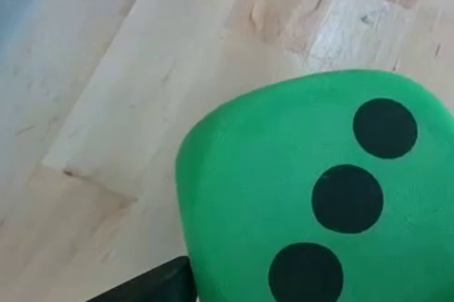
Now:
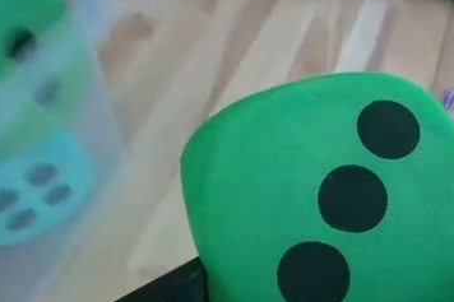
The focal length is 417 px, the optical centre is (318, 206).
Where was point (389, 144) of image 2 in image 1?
moved
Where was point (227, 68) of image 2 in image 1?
out of view
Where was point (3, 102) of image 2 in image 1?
out of view
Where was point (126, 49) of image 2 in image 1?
out of view
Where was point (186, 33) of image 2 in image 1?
out of view
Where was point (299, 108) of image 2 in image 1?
moved
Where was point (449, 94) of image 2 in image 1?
out of view
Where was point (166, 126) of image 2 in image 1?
out of view
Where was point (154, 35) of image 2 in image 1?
out of view
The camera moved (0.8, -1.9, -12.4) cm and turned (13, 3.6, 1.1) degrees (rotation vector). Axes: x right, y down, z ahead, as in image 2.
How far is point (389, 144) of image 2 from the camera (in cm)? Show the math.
Match in image 1: it moved, so can't triangulate
Estimated depth ~ 10.7 cm
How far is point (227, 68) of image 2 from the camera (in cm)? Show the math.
Match in image 1: out of view, so can't triangulate
Estimated depth ~ 39.0 cm
